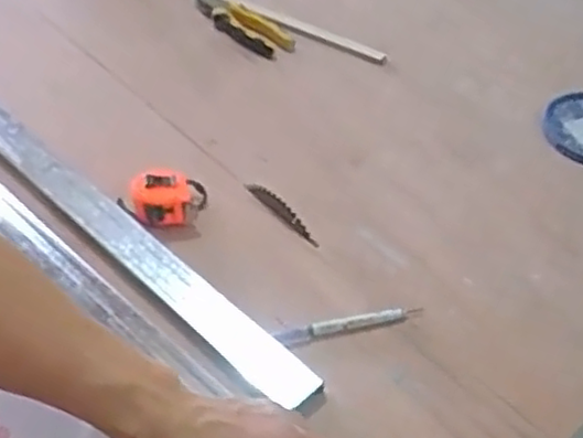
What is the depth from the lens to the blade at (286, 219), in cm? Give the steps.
Opposite edges: (252, 183), (318, 244)
Real size across the view ≈ 10.9 cm
Size in the image = √((318 − 252)² + (244 − 183)²) = 90 px
Focal length ≈ 710 px
Distance = focal length × real size / size in the image = 710 × 10.9 / 90 = 86.0 cm
